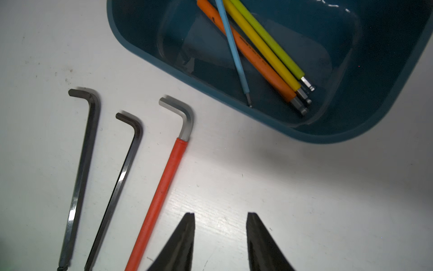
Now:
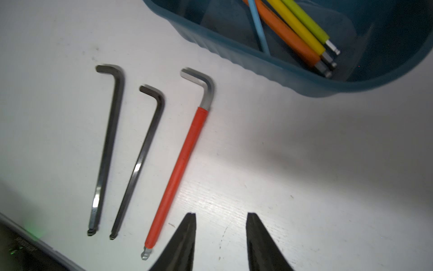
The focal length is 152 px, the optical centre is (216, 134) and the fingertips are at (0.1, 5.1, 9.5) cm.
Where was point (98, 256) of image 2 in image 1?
out of view
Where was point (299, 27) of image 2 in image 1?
[276, 63]
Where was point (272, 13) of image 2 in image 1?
[250, 48]
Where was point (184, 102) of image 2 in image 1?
[163, 131]
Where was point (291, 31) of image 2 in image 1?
[269, 67]
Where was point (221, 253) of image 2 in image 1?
out of view
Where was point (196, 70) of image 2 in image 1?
[175, 98]
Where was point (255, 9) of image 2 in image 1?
[233, 44]
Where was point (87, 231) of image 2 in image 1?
[57, 269]
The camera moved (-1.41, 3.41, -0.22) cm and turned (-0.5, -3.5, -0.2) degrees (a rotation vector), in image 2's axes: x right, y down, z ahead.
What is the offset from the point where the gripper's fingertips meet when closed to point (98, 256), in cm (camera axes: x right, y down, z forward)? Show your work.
Same point in image 1: out of view, so can't triangulate
Estimated depth ~ 22.6 cm
Right of the camera ~ -17.6 cm
Down from the camera ~ 16.9 cm
From the fingertips = (right, down, depth) - fingertips = (-17.6, 16.9, 22.6) - (0.1, 5.1, 9.5) = (-17.7, 11.8, 13.1) cm
Between the fingers? no
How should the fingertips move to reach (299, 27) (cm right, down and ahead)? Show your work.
Same point in image 1: (276, 63)
Lens distortion: small, but non-square pixels can throw off triangulation
Estimated depth ~ 16.6 cm
Right of the camera ~ 9.0 cm
Down from the camera ~ -10.9 cm
From the fingertips = (right, down, depth) - fingertips = (9.0, -10.9, 16.6) - (0.1, 5.1, 9.5) = (8.9, -16.0, 7.1) cm
Between the fingers? no
